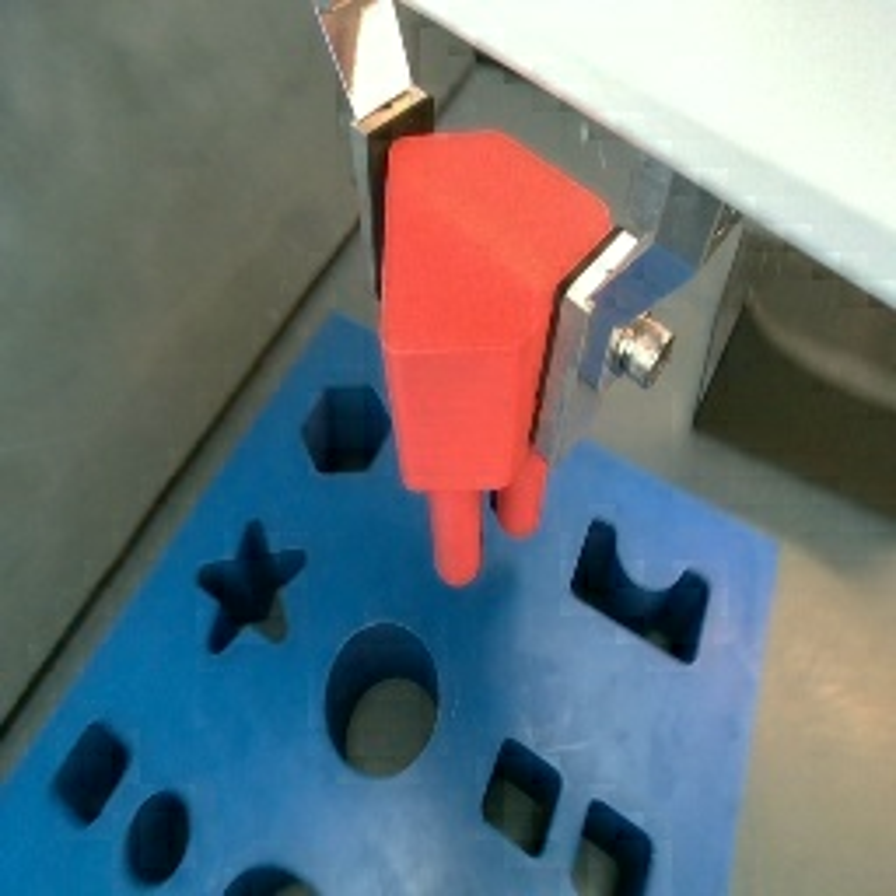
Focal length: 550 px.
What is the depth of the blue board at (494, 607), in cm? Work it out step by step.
Real size ≈ 25.2 cm
Opposite edges: (131, 607), (768, 607)
Apparent size = 768 − 131 = 637 px
Distance from the camera = focal length × real size ÷ apparent size = 550 × 25.2 ÷ 637 = 21.8 cm
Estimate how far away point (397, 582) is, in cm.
22.0
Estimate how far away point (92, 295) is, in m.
0.269
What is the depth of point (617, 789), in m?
0.185
